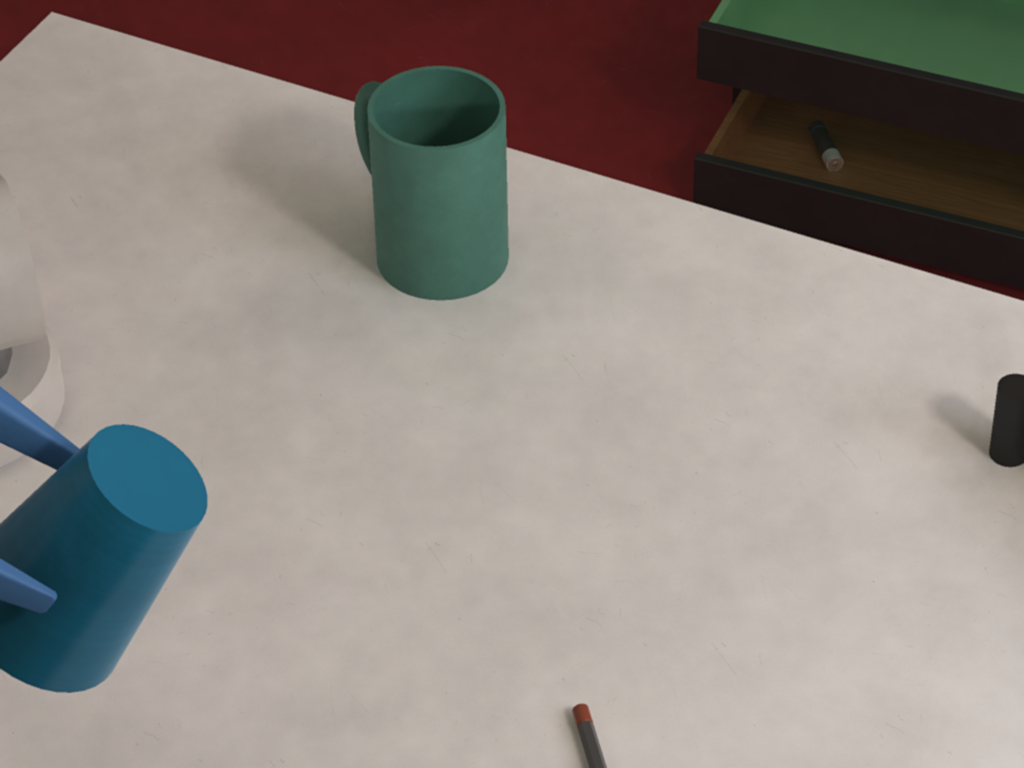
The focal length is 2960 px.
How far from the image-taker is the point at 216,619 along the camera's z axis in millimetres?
1486

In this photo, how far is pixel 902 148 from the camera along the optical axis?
3.094 m

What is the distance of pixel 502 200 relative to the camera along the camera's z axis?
1.644m

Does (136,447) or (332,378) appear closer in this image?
(136,447)

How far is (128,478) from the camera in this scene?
1.184m

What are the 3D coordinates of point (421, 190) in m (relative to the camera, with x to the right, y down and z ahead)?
(-0.049, -0.105, 1.610)

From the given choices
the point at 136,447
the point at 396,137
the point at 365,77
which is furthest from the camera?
the point at 365,77

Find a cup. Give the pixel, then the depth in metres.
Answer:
[96, 554], 1.179 metres

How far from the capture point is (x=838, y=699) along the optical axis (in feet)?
4.726

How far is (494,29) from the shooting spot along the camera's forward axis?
3.291 meters

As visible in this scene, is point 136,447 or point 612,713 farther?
point 612,713

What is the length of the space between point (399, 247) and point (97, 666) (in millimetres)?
479

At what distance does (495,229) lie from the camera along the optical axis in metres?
1.648

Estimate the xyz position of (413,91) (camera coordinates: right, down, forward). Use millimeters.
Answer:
(-55, -163, 1650)

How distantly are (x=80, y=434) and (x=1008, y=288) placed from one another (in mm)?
1554

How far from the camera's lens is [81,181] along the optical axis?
1746mm

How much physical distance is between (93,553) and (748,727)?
0.388 m

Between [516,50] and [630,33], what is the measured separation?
0.130 meters
